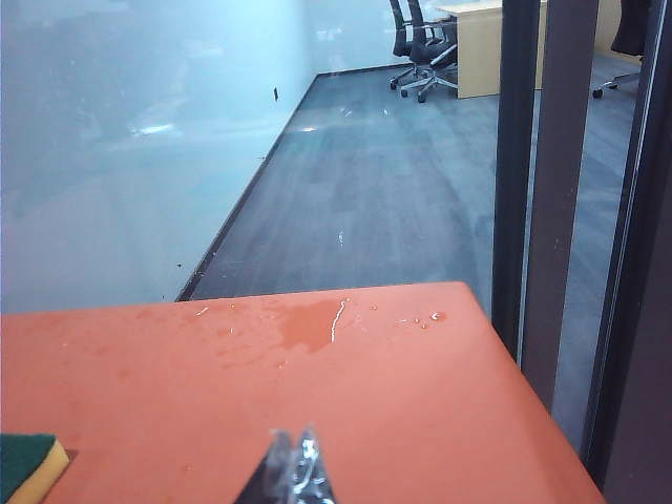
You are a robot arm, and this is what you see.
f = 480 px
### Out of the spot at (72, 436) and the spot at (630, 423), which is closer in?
The spot at (72, 436).

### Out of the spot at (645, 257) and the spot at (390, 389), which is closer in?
The spot at (390, 389).

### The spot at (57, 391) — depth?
Approximately 42.2 cm.

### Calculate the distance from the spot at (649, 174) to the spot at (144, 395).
Approximately 48.6 cm.

